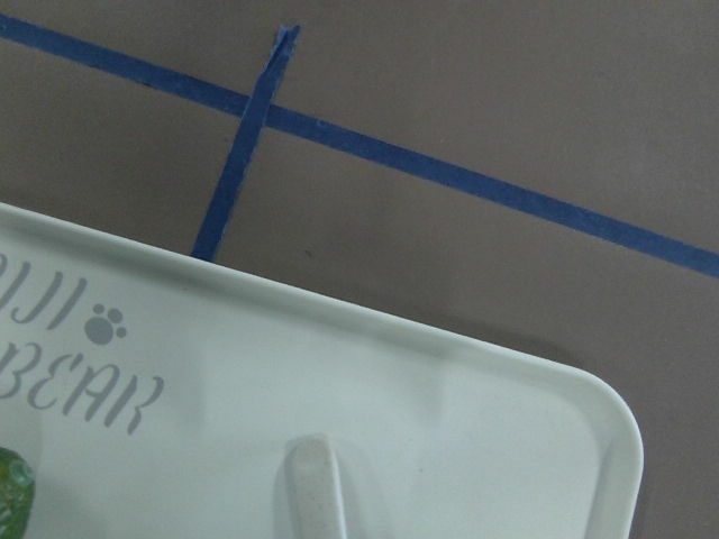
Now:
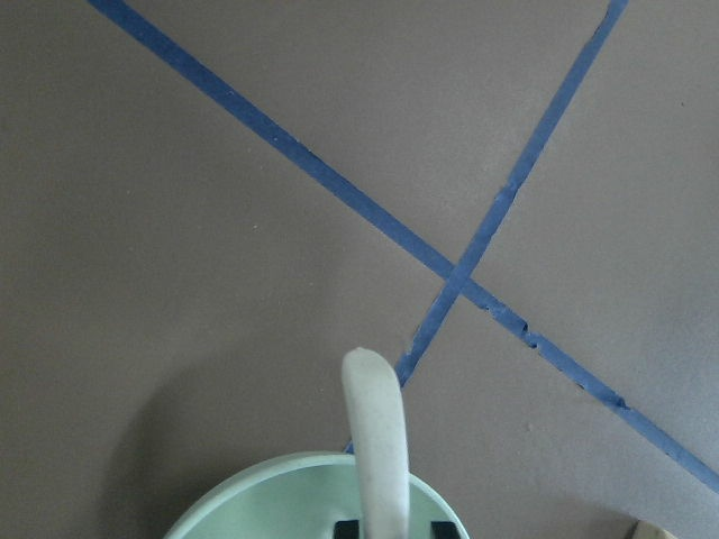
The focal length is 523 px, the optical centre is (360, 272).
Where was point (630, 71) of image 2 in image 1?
out of view
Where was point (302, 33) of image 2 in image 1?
out of view
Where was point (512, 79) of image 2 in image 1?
out of view
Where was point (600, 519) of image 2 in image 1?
out of view
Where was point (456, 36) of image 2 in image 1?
out of view
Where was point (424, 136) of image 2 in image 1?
out of view
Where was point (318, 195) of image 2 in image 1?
out of view
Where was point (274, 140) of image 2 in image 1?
out of view
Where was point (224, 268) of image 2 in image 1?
out of view
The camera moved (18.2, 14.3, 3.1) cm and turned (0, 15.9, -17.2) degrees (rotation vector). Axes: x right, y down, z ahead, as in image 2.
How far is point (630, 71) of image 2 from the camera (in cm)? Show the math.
Match in image 1: out of view, so can't triangulate
Depth by eye ≈ 31.3 cm
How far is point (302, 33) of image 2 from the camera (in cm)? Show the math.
Match in image 1: out of view, so can't triangulate
Depth by eye ≈ 24.7 cm
